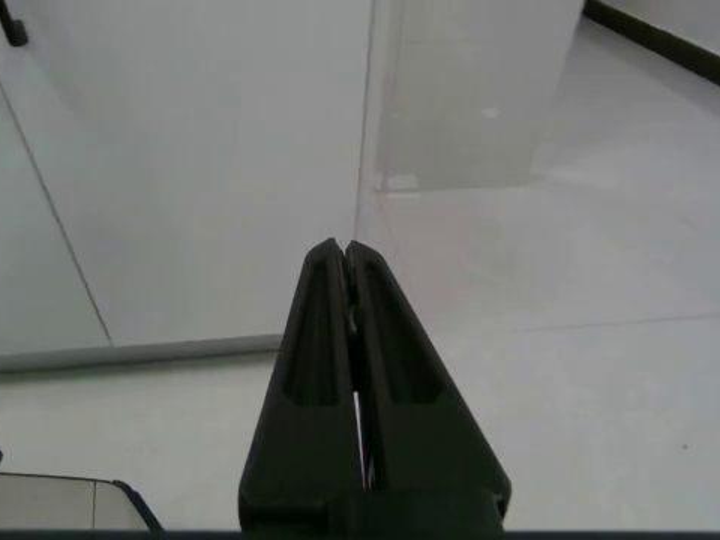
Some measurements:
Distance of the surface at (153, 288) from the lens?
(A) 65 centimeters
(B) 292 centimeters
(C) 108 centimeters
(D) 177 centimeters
(A)
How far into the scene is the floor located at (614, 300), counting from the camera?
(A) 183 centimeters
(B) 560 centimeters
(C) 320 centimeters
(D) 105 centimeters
(D)
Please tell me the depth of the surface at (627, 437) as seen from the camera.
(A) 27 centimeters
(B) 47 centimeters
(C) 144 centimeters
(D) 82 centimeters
(D)
